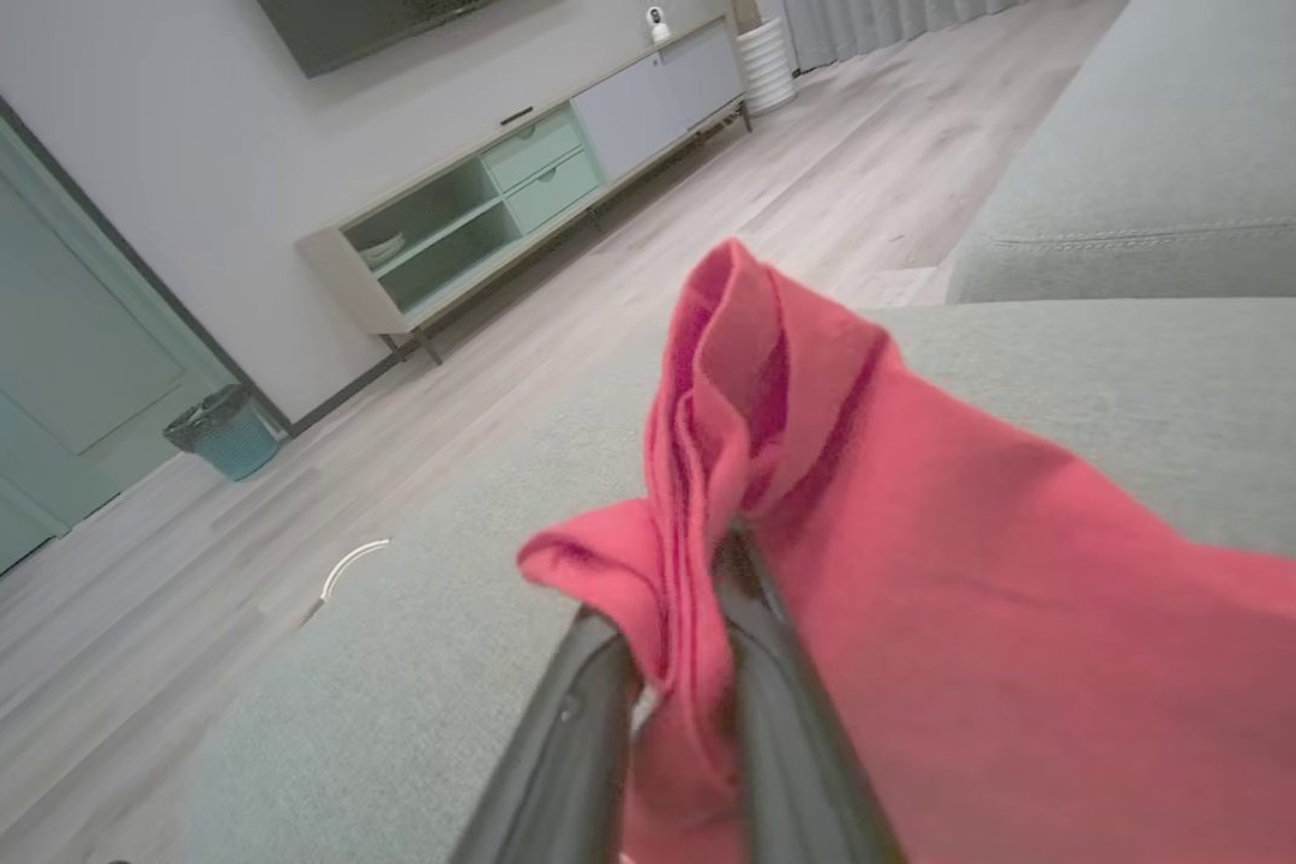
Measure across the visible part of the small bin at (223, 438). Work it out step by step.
Actual size ≈ 22.7 cm
Edge pixels: (201, 457), (260, 409)
Apparent size = sqrt((260 - 201)^2 + (457 - 409)^2) = 76 px
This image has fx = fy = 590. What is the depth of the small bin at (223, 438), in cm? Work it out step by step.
Distance from the camera = focal length * actual size / apparent size = 590 * 22.7 / 76 = 176.2 cm
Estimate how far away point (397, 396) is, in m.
1.916
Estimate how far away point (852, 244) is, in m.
1.377
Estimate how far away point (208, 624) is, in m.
1.280
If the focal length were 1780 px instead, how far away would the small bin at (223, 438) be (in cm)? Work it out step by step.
Distance from the camera = focal length * actual size / apparent size = 1780 * 22.7 / 76 = 531.7 cm
